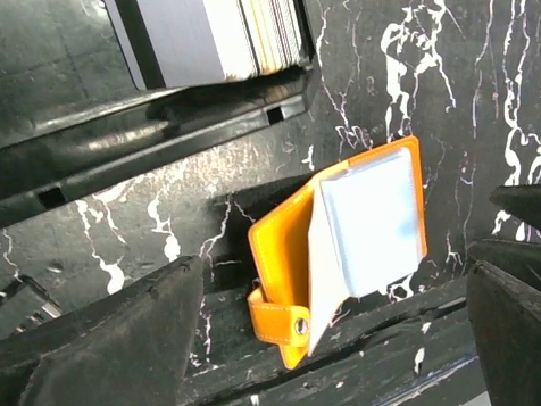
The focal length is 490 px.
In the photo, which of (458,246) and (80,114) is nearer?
(80,114)

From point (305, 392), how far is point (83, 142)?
0.25m

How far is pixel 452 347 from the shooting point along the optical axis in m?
0.46

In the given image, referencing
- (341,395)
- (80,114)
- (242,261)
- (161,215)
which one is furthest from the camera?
(341,395)

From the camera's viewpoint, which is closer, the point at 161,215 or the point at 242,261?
the point at 161,215

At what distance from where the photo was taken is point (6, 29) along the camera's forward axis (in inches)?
8.88

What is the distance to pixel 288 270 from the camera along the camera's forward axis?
286mm

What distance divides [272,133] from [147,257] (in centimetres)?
10.1

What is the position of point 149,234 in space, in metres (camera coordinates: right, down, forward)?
(-0.065, 0.018, 0.282)

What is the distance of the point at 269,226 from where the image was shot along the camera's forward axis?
27.5cm

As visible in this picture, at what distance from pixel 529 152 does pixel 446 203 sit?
0.11 m

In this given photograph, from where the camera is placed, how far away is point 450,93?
361 millimetres

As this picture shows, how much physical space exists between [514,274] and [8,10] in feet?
0.93

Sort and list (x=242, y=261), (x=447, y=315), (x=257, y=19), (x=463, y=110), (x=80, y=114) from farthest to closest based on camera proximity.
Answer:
(x=447, y=315)
(x=463, y=110)
(x=242, y=261)
(x=80, y=114)
(x=257, y=19)

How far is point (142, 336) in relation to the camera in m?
0.11

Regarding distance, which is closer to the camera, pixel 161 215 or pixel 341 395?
pixel 161 215

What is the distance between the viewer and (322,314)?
1.024 ft

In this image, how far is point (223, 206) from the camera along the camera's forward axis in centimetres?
29.8

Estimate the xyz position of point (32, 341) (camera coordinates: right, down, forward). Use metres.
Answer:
(-0.040, 0.024, 0.089)

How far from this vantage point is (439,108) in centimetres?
35.9

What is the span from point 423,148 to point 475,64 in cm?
7.9

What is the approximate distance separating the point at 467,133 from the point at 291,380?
238mm

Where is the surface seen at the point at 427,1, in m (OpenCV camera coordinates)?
(0.108, -0.138, 0.327)
